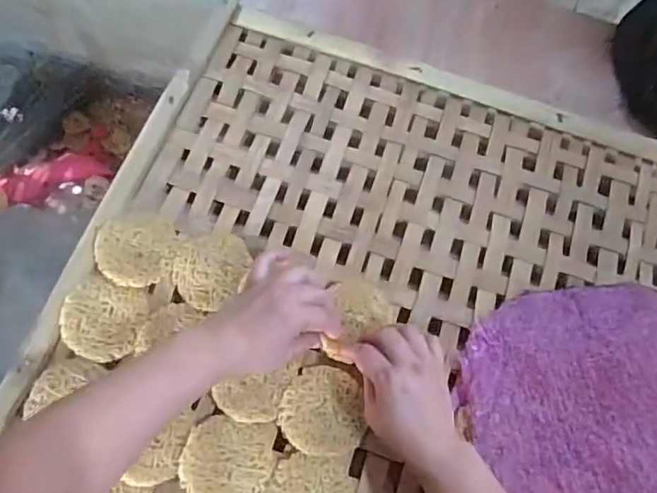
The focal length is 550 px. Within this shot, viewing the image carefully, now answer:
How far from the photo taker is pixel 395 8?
711 mm

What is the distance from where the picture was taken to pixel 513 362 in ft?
1.719

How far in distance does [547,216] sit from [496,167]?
7.7 centimetres

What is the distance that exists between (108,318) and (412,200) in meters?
0.329

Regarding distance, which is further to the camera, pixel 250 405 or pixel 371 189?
pixel 371 189

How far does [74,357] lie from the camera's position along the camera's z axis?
20.06 inches

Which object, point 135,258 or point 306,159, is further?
point 306,159

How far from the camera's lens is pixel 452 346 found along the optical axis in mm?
533

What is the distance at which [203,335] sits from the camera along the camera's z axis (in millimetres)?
419

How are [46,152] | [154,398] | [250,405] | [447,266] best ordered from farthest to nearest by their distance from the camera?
[46,152], [447,266], [250,405], [154,398]

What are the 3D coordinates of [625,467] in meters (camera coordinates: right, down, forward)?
(0.269, 0.200, 0.493)

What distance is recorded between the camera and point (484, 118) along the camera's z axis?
627 mm

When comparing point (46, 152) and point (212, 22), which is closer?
point (212, 22)

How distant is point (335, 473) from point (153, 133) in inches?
15.43

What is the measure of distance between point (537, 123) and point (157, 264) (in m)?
0.447

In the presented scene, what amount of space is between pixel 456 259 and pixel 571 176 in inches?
6.76

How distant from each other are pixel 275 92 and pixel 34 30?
3.700 ft

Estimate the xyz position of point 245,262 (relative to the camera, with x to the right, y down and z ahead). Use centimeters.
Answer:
(-8.1, 1.6, 53.5)

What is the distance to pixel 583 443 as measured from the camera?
503mm

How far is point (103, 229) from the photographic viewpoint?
539 mm

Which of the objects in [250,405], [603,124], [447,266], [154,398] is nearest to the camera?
[154,398]

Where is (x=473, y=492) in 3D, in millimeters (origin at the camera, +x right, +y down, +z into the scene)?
(108, 183, 406)

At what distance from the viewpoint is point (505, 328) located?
538 millimetres
